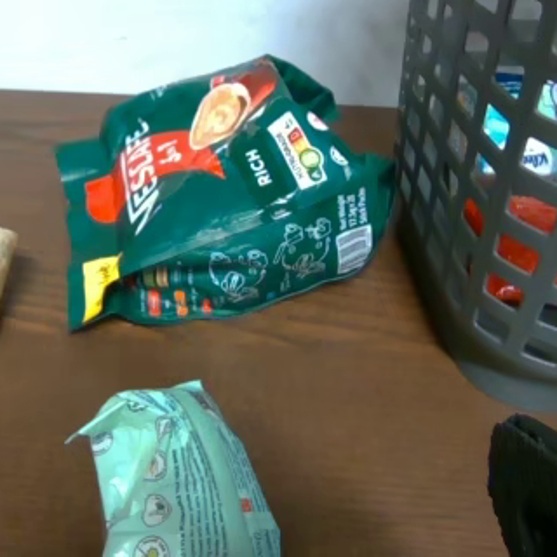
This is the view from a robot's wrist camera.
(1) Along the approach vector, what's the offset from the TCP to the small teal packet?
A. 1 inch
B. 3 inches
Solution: B
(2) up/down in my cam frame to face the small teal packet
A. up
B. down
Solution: B
